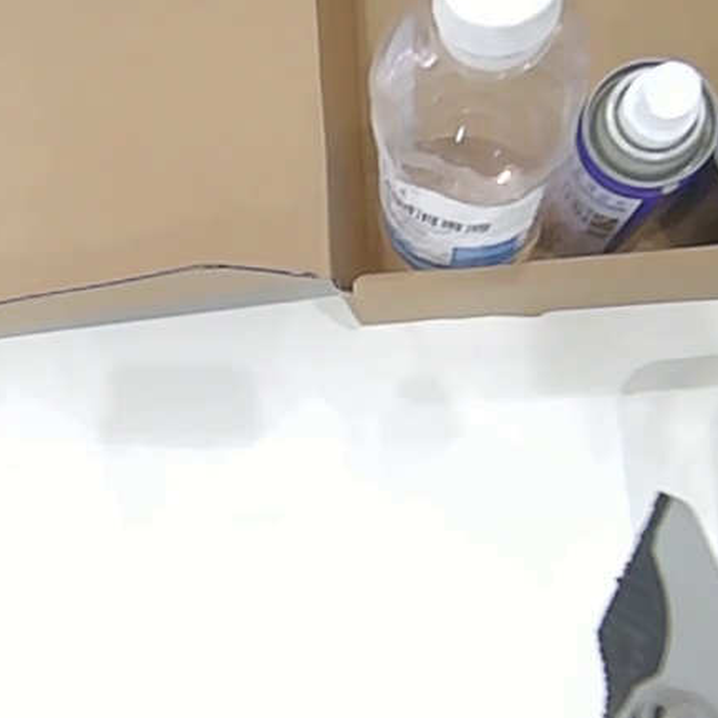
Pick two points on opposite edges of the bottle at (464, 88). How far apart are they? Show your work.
Actual span ≈ 6.3 cm
Edge pixels: (370, 88), (584, 88)
Span in pixels = 584 - 370 = 214 px
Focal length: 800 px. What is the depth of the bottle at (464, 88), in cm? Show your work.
Distance = focal length * actual span / span in pixels = 800 * 6.3 / 214 = 23.6 cm
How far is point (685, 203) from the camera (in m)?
0.312
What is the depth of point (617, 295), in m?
0.323
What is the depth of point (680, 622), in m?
0.098
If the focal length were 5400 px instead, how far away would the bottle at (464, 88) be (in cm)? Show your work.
Distance = focal length * actual span / span in pixels = 5400 * 6.3 / 214 = 159.0 cm
